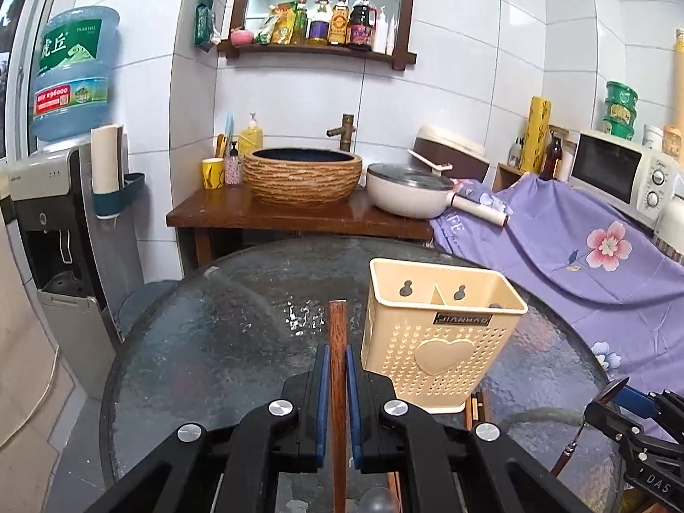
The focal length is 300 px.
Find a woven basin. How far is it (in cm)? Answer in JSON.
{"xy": [314, 177], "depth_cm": 77.5}
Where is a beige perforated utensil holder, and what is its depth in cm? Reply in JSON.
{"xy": [437, 325], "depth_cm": 23.1}
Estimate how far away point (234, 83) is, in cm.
95.3
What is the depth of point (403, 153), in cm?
116.0
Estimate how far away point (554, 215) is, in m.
0.812
